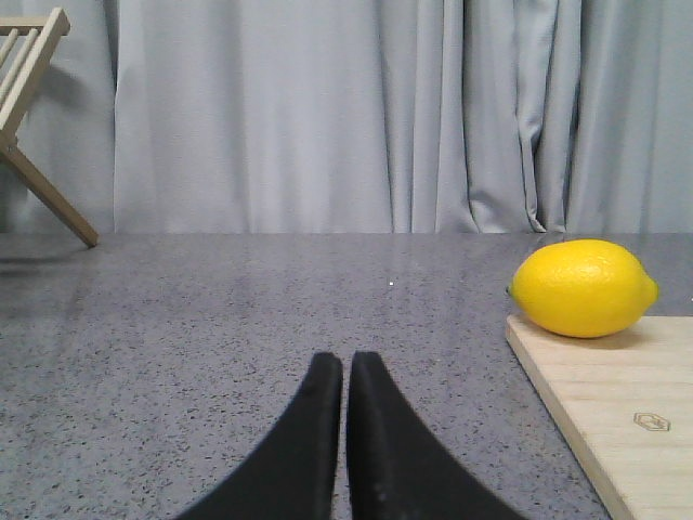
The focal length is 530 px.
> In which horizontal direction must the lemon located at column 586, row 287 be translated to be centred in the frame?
Left.
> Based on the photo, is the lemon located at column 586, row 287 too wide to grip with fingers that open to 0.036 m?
Yes.
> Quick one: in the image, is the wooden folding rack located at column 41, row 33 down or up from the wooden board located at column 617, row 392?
Up.
